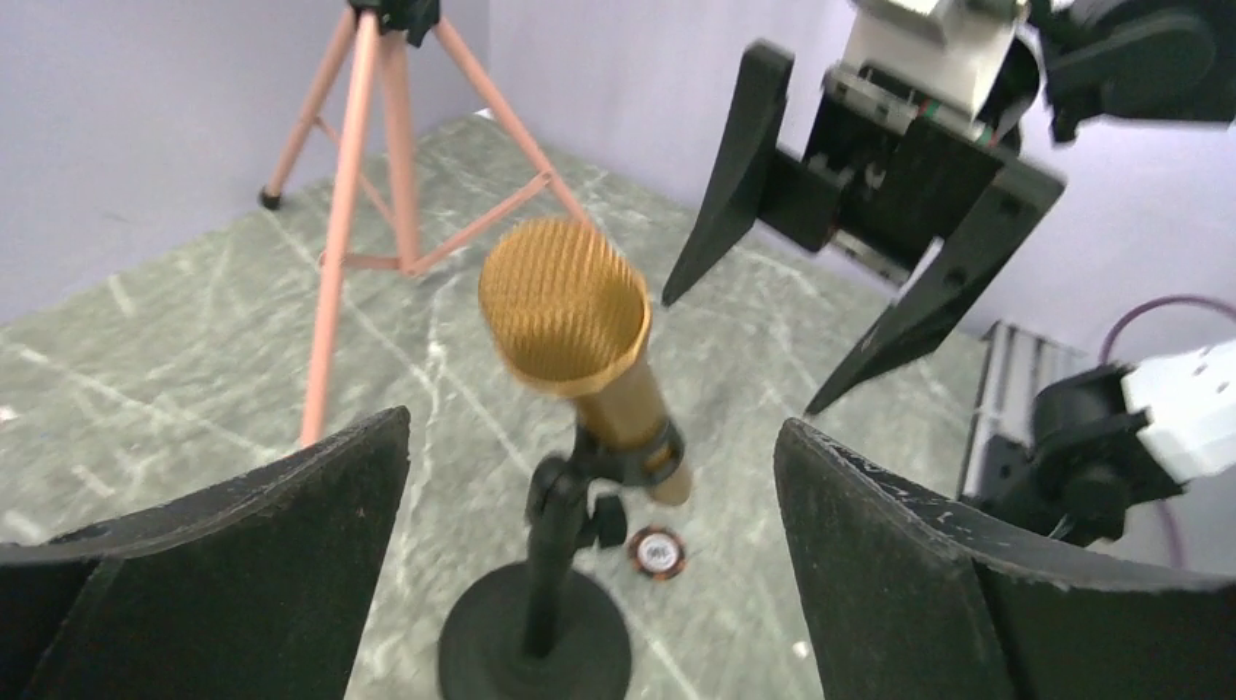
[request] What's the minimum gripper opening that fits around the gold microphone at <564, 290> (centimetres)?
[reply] To fit around the gold microphone at <564, 290>, the fingers should spread 4.6 centimetres.
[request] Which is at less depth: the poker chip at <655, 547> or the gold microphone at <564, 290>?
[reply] In the depth comparison of the poker chip at <655, 547> and the gold microphone at <564, 290>, the closer one is the gold microphone.
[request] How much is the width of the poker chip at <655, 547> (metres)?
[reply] The true width of the poker chip at <655, 547> is 0.040 metres.
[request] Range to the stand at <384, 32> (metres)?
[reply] The depth of the stand at <384, 32> is 0.389 metres.
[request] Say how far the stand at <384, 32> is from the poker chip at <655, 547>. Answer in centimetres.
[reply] Between the stand at <384, 32> and the poker chip at <655, 547>, the distance is 37.9 centimetres.
